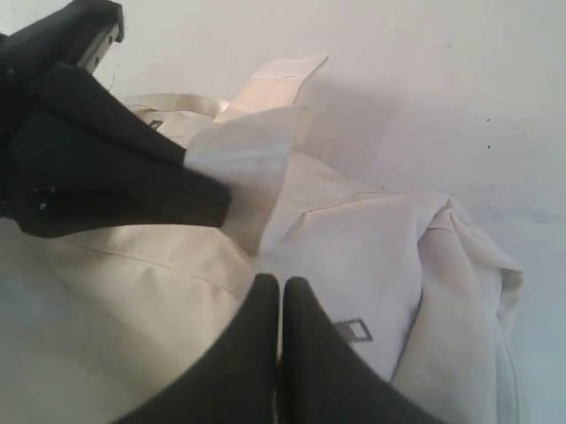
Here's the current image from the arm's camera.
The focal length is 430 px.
camera-to-spot at pixel (357, 409) distance (cm)	6.3
est. distance the spot at pixel (235, 63) to the spot at pixel (394, 55) (cm)	15.5
larger camera distance the spot at pixel (504, 28) or the spot at pixel (88, 309)	spot at pixel (504, 28)
